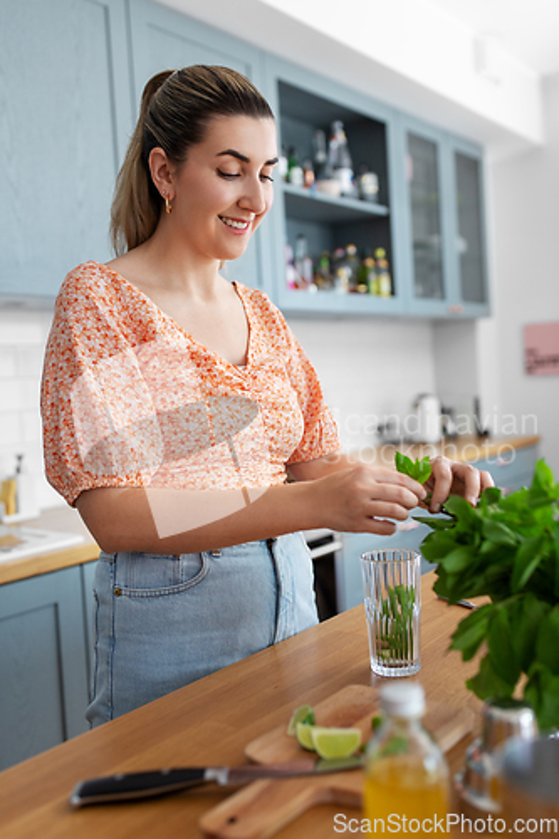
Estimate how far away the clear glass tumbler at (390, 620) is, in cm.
82.2
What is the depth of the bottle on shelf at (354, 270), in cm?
320.1
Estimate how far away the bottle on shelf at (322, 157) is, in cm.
307.2
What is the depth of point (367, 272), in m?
3.146
